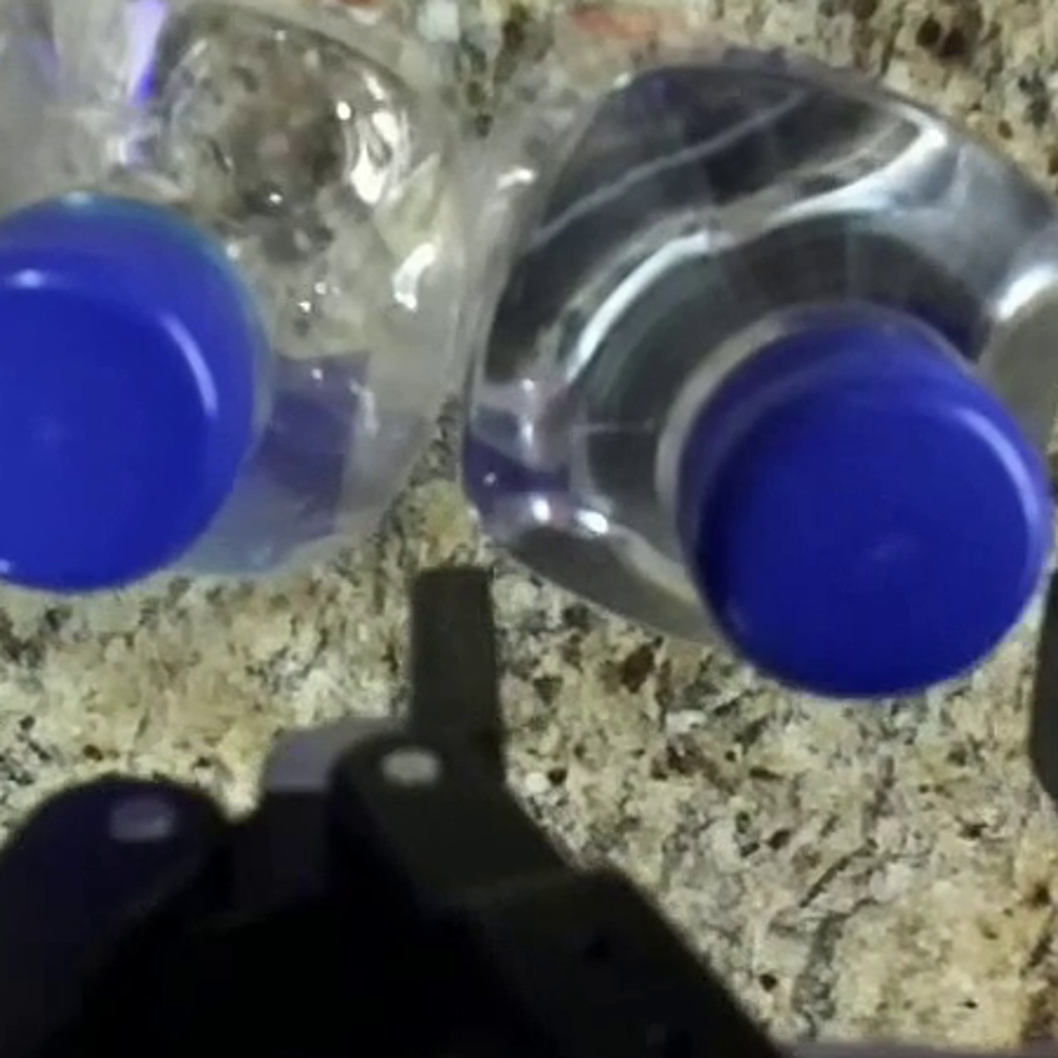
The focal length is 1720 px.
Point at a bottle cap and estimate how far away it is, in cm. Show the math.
Pixel: (861, 471)
Endpoints: (750, 359), (969, 665)
Apparent span = √((969 - 750)² + (665 - 359)²) = 376 px
Physical span ≈ 3.2 cm
Depth = focal length · physical span / apparent span = 1720 · 3.2 / 376 = 14.6 cm
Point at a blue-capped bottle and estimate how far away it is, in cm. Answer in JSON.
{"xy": [777, 342], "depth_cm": 15.4}
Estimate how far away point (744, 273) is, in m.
0.17
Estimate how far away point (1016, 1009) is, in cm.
36.7
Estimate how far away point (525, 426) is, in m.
0.19
